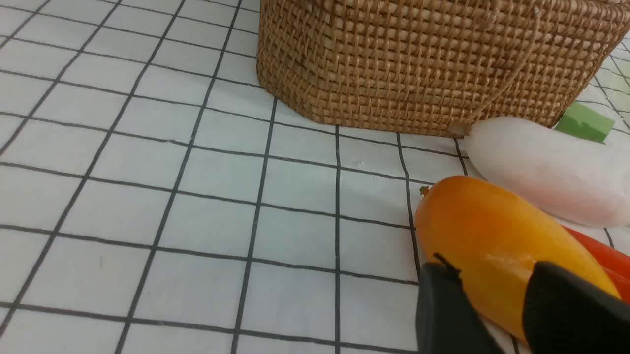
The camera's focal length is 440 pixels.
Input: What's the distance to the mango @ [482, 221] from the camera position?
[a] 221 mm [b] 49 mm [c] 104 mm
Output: [a] 221 mm
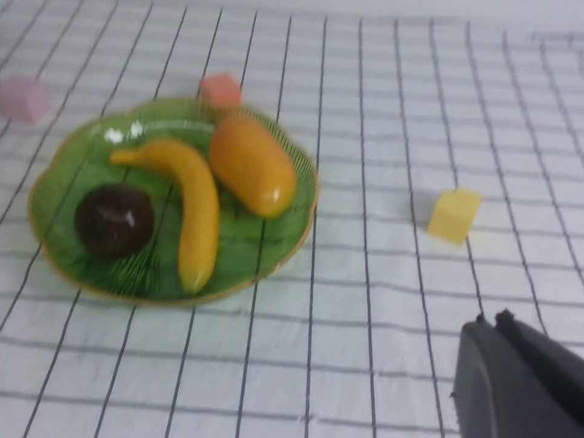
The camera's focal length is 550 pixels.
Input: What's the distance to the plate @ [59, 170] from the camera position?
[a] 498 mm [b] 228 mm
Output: [a] 498 mm
